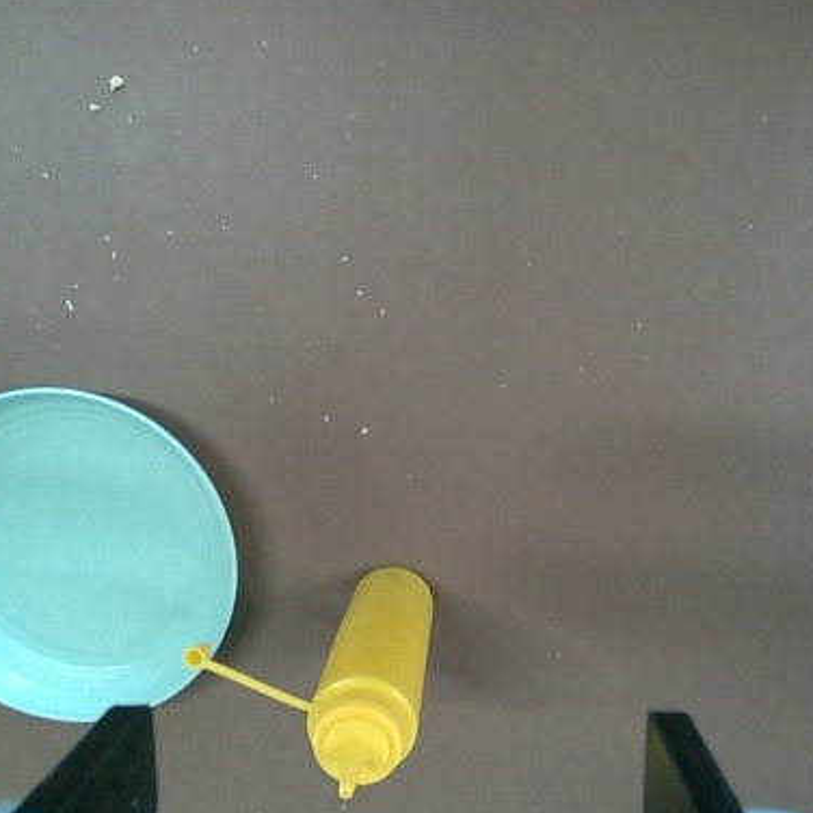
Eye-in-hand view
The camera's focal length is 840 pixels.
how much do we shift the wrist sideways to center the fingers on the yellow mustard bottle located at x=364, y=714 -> 2.9 centimetres to the left, more or less.
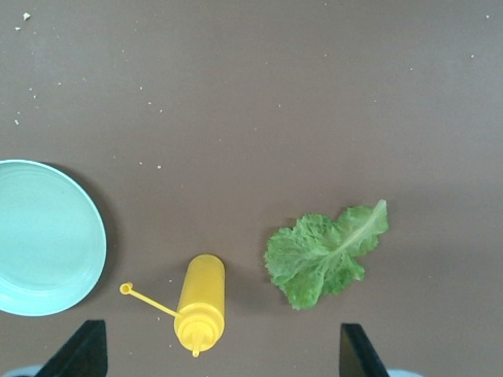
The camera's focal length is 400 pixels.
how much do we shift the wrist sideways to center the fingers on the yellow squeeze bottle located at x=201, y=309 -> 3.6 centimetres to the left, more or less.
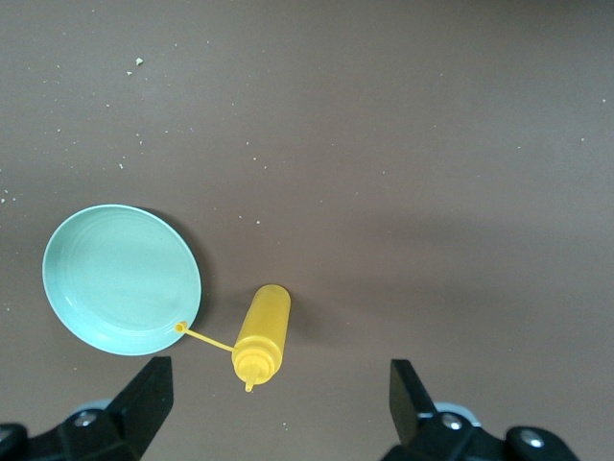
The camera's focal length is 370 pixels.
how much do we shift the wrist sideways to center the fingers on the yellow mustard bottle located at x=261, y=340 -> 3.3 centimetres to the left, more or less.
